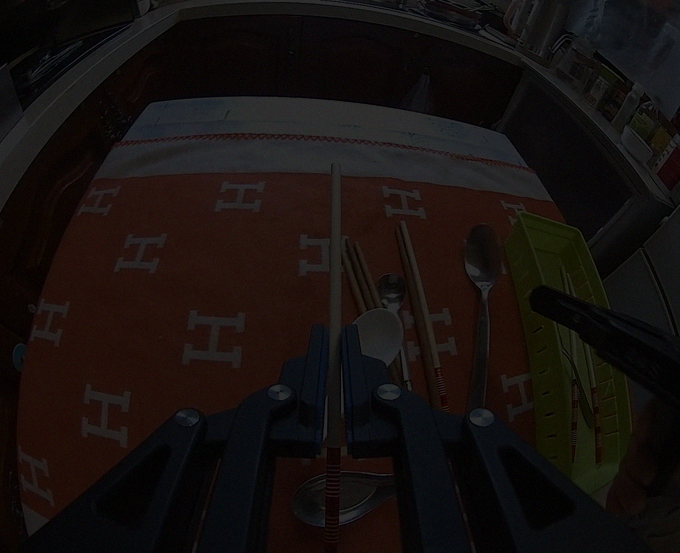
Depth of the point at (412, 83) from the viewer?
31.2 inches.

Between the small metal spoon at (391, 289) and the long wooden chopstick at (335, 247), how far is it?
4.6 inches.

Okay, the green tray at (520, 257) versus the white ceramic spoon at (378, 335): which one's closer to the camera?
The white ceramic spoon.

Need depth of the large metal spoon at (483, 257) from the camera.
11.5 inches.

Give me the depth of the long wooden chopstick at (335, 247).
5.8 inches.

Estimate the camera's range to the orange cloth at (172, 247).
9.7 inches.

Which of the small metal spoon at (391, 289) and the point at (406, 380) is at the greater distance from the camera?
The small metal spoon at (391, 289).

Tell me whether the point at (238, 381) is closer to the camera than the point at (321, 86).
Yes.

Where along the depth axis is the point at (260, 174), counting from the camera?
12.2 inches.

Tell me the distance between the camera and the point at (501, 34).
31.5 inches.

